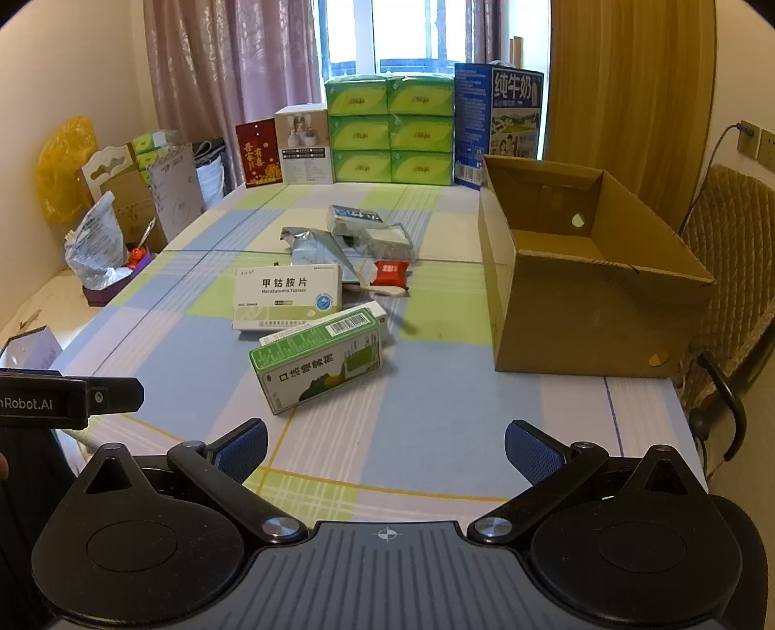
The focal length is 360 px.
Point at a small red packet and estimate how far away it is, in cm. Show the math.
Position in the image: (390, 273)
Edge pixels: (375, 272), (406, 275)
Size in pixels = √((406 − 375)² + (275 − 272)²) = 31 px
Physical size ≈ 3.9 cm
Depth = focal length × physical size / size in pixels = 360 × 3.9 / 31 = 45.3 cm
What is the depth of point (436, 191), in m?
0.71
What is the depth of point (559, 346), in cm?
30.6
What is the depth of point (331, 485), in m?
0.26
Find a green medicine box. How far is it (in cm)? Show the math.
Position in the image: (320, 361)
Edge pixels: (258, 381), (380, 329)
Size in pixels = √((380 − 258)² + (381 − 329)²) = 133 px
Physical size ≈ 11.3 cm
Depth = focal length × physical size / size in pixels = 360 × 11.3 / 133 = 30.6 cm
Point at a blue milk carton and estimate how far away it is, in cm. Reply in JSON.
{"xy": [499, 121], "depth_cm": 61.9}
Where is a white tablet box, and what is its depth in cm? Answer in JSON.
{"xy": [288, 298], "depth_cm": 37.6}
